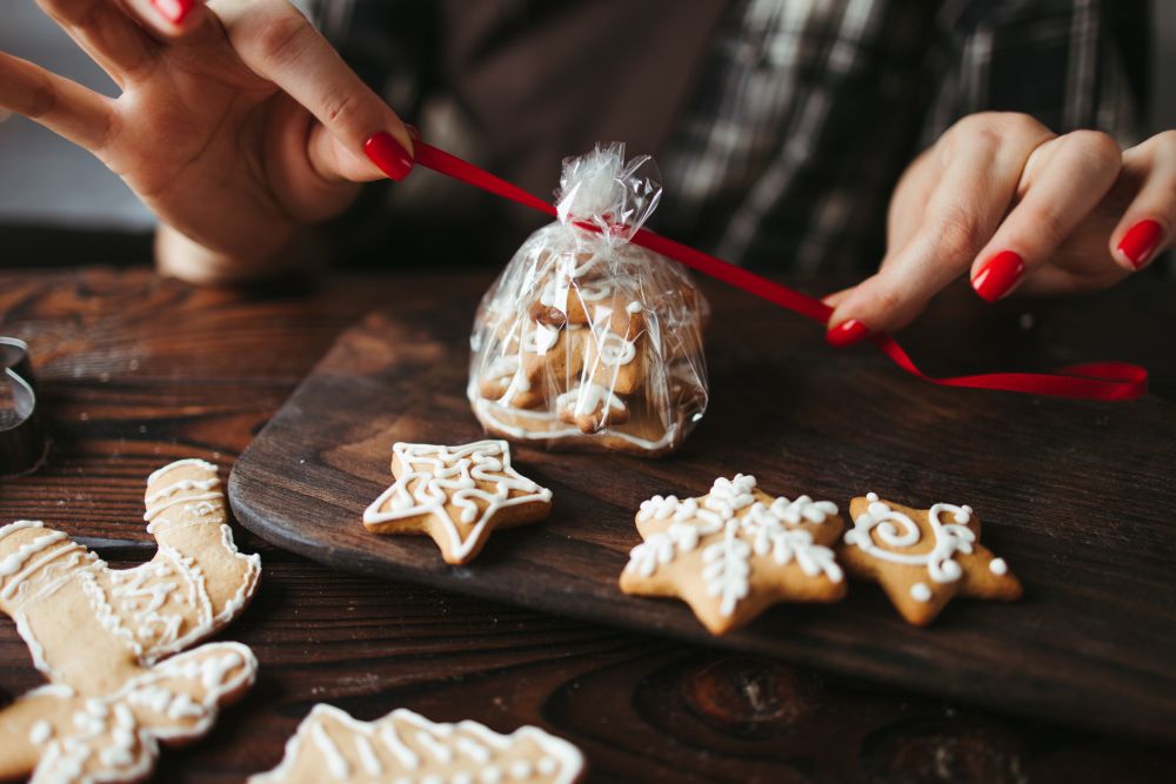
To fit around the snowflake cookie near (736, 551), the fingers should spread 6 centimetres.
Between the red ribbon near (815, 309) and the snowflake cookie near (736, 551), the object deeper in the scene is the red ribbon.
